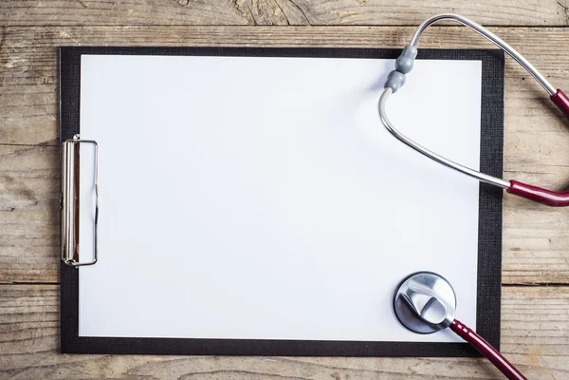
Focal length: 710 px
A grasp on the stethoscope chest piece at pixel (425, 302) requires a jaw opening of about 1.8in.
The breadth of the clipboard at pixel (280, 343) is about 8.8in.
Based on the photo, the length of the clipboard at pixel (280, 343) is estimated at 12.7in.
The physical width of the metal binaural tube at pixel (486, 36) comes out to 0.2in.
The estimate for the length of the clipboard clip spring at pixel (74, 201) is 3.8in.
